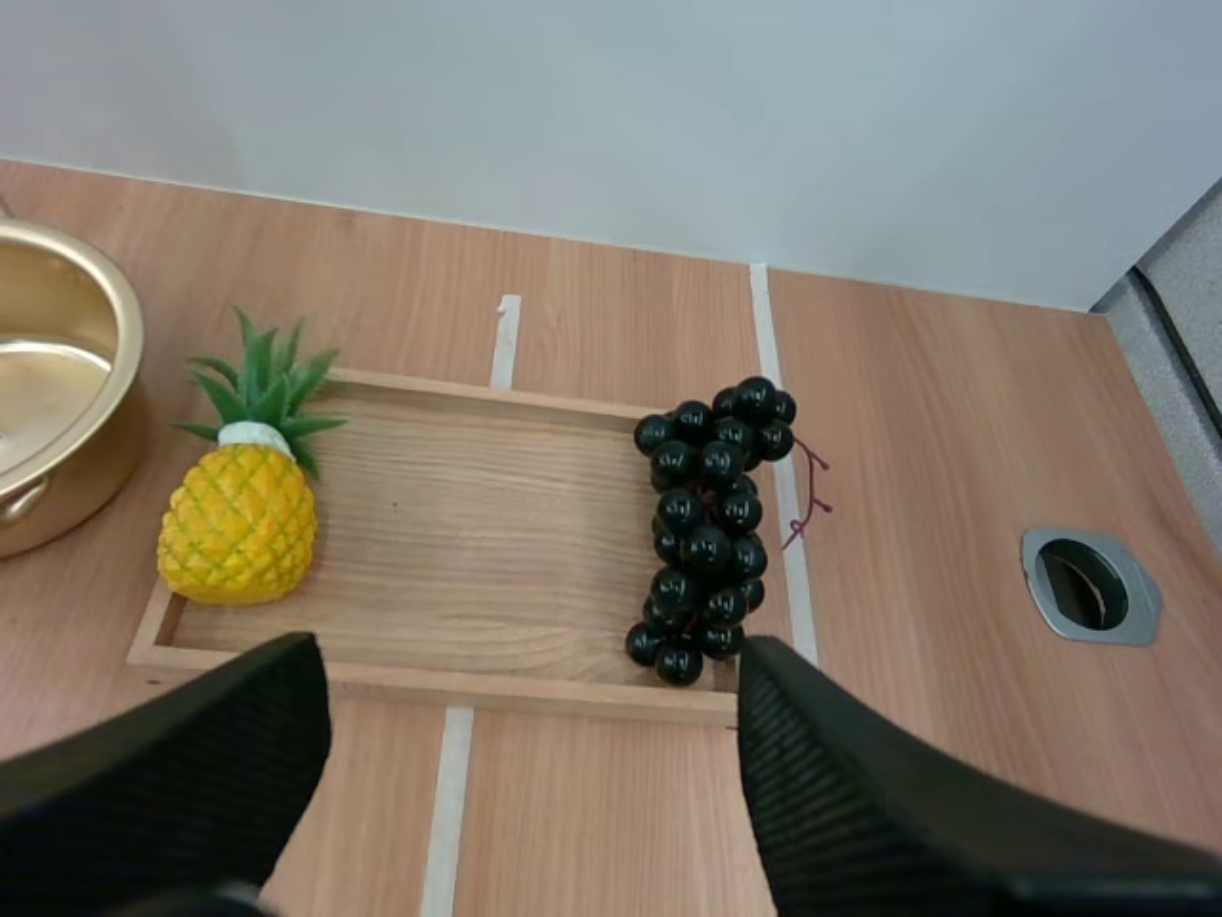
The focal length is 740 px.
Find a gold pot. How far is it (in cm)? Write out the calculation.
Pixel: (69, 310)
Endpoints: (72, 239), (72, 526)
Apparent span = 526 - 239 = 287 px
Real span ~ 13.0 cm
Distance from the camera = focal length * real span / apparent span = 740 * 13.0 / 287 = 33.5 cm
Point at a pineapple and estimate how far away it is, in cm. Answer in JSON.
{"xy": [239, 524], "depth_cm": 28.8}
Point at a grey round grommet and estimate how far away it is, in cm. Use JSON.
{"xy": [1096, 597], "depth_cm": 41.8}
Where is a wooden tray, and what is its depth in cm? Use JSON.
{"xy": [485, 562], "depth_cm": 35.8}
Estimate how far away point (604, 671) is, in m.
0.34
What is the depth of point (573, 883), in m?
0.30
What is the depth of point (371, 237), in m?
0.47
